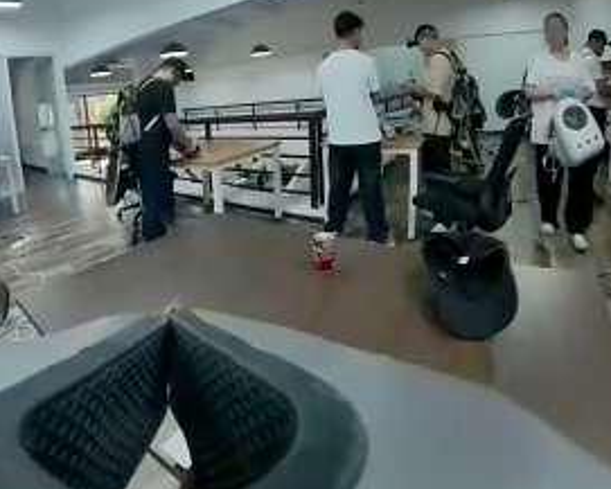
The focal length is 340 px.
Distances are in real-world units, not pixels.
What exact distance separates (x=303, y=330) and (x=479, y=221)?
1.805 metres

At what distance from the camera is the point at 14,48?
3195 millimetres

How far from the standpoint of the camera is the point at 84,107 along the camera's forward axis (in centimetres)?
460.7

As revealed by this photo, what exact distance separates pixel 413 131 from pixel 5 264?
367.4cm

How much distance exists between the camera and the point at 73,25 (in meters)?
3.650

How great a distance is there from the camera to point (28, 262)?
2209 mm

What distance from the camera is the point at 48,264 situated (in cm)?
222.2

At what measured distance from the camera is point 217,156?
241.5cm

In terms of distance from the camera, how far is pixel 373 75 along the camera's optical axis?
86.11 inches

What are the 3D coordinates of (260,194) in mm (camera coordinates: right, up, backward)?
(-474, 528, -3711)

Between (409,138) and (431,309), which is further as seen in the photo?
(409,138)

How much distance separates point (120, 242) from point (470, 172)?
2.842 m

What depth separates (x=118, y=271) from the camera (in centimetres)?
83.0

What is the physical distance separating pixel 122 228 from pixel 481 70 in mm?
6190

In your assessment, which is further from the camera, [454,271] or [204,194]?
[204,194]

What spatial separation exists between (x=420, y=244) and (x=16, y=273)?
306.9 cm

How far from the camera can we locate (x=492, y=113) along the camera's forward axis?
5.769 metres

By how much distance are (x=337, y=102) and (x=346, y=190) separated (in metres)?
0.663

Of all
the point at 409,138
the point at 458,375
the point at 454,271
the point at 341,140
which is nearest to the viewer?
the point at 458,375

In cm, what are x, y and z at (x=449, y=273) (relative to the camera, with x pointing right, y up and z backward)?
(32.6, -7.4, -82.2)

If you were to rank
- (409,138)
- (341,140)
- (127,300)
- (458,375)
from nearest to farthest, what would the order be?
1. (458,375)
2. (127,300)
3. (341,140)
4. (409,138)

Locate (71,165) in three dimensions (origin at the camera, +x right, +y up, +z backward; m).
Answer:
(-3.908, 1.178, -4.705)

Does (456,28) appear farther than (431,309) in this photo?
Yes
